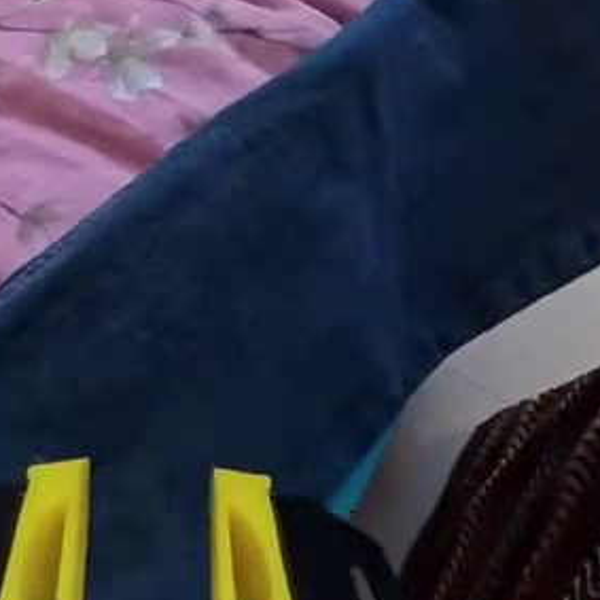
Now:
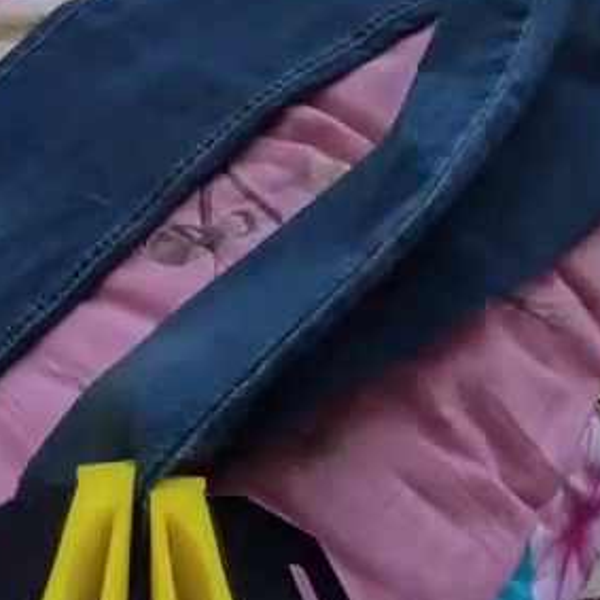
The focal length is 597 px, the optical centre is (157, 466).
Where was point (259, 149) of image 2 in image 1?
out of view
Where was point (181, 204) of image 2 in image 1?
out of view
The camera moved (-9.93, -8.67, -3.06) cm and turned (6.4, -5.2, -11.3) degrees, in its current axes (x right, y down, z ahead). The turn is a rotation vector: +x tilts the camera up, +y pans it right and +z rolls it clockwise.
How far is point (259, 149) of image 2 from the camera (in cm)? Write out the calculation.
Match in image 1: out of view, so can't triangulate
Depth by eye ≈ 36.9 cm
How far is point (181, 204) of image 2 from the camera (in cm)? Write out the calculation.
Match in image 1: out of view, so can't triangulate
Depth by eye ≈ 36.9 cm
